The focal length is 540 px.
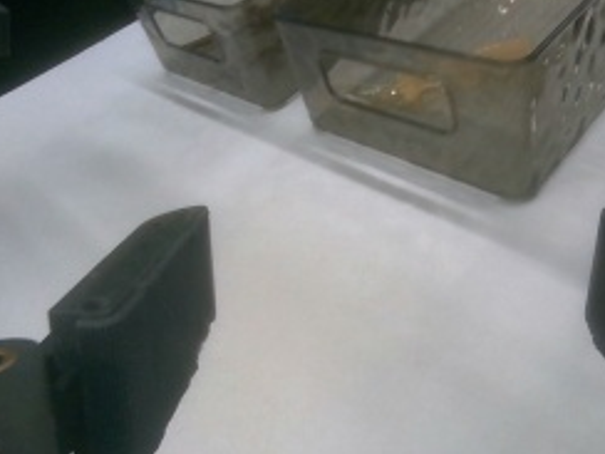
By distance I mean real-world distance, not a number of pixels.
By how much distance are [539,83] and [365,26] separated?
160mm

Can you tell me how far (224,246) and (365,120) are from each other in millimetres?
102

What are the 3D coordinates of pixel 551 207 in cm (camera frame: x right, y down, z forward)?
(11.5, -0.9, 23.9)

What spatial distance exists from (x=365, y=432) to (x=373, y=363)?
2.8cm

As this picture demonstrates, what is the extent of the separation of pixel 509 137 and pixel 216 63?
0.734 feet

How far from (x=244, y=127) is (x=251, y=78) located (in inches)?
1.30

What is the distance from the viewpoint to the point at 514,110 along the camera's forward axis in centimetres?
21.2

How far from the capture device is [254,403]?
0.719 ft

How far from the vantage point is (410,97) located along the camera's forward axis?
0.266 metres

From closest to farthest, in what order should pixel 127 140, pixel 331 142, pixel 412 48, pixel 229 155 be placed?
1. pixel 412 48
2. pixel 331 142
3. pixel 229 155
4. pixel 127 140

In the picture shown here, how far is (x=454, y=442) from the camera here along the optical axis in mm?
184

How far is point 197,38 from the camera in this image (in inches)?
14.81

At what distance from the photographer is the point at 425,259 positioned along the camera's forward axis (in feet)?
0.794

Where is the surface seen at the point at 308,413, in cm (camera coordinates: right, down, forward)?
(0.3, 7.1, 20.9)

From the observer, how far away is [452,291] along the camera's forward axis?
0.741 ft

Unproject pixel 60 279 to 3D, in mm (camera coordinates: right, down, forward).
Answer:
(-131, 28, 309)

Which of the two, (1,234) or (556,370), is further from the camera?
(1,234)

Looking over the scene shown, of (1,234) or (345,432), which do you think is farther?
(1,234)

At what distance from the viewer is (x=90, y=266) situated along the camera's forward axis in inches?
12.12

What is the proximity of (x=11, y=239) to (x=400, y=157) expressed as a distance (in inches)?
9.59

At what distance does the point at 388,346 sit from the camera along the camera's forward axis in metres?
0.218

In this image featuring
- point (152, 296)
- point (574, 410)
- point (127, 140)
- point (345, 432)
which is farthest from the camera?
point (127, 140)

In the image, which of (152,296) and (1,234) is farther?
(1,234)
